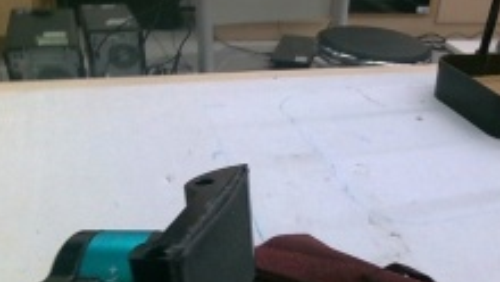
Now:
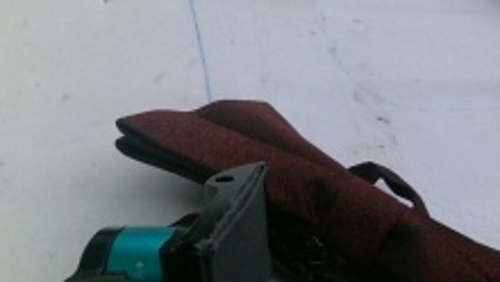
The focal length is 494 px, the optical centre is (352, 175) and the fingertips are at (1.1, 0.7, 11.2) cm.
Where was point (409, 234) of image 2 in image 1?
out of view
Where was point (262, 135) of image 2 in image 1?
[314, 253]
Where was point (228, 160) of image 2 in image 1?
[299, 270]
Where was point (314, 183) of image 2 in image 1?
[361, 278]
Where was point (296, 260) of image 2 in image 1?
out of view
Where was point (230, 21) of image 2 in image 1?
[264, 180]
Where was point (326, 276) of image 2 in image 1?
out of view
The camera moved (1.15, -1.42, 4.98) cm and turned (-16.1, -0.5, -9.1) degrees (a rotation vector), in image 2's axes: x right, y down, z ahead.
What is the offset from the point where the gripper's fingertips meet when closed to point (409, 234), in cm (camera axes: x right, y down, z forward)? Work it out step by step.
In image 1: out of view, so can't triangulate
Depth: about 10.1 cm
Right of the camera = (x - centre x) * depth / focal length = (409 - 352) * 10.1 / 494 = 1.2 cm
Down from the camera = (y - centre y) * depth / focal length = (234 - 175) * 10.1 / 494 = 1.2 cm
Offset = (right, down, depth) - fingertips = (1.2, 1.2, 10.1) - (1.1, 0.7, 11.2) = (0.1, 0.5, -1.1) cm
Between the fingers? yes
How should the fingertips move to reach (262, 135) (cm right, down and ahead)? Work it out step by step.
In image 1: (314, 253)
Lens distortion: small
Corrected for the turn = (314, 253) rotated by (16.1, 0.5, 9.1) degrees = (318, 107)
Disparity in x = 318 - 262 = 56 px
Pixels from centre = 318 - 352 = -34 px
Depth = (focal length * move right - pixels from centre * move ahead) / disparity = (494 * 1.15 - (-34) * 4.98) / 56 = (568.1 - (-169.32)) / 56 = 737.42 / 56 = 13.2 cm
Right of the camera = (x - centre x) * depth / focal length = (262 - 352) * 13.2 / 494 = -2.4 cm
Down from the camera = (y - centre y) * depth / focal length = (135 - 175) * 13.2 / 494 = -1.1 cm
Offset = (right, down, depth) - fingertips = (-2.4, -1.1, 13.2) - (1.1, 0.7, 11.2) = (-3.5, -1.8, 2.0) cm
Between the fingers? no
